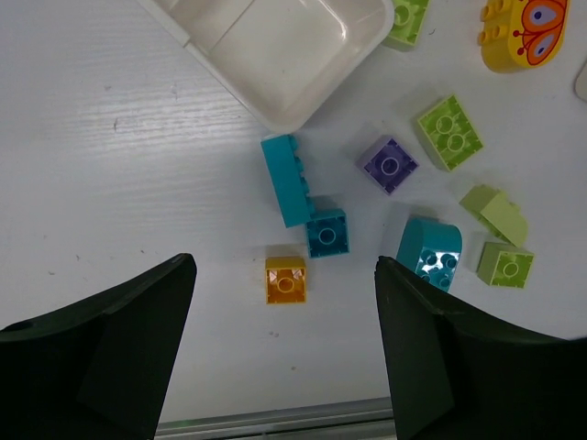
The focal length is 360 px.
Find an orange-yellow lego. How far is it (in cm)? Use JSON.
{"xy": [523, 34], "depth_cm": 23.3}
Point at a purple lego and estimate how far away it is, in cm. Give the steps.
Location: (386, 162)
Edges: (370, 147), (402, 179)
Span in pixels = sqrt((402 - 370)^2 + (179 - 147)^2) = 45 px
Actual span ≈ 3.4 cm
Distance = focal length * actual span / span in pixels = 360 * 3.4 / 45 = 27.2 cm
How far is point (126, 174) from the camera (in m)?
0.27
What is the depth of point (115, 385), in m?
0.09
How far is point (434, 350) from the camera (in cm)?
8.0
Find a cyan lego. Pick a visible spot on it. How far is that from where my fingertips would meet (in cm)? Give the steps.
Where the fingertips would meet: pixel (278, 263), depth ≈ 14.9 cm
Cyan lego: pixel (431, 247), depth ≈ 26.2 cm
Ahead = object depth - fingertip depth = 26.2 - 14.9 = 11.3 cm
Right of the fingertips ≈ 10.7 cm
Down from the fingertips ≈ 0.1 cm
Total distance = sqrt(ahead^2 + right^2 + down^2) = sqrt(11.3^2 + 10.7^2 + 0.1^2) = 15.6 cm
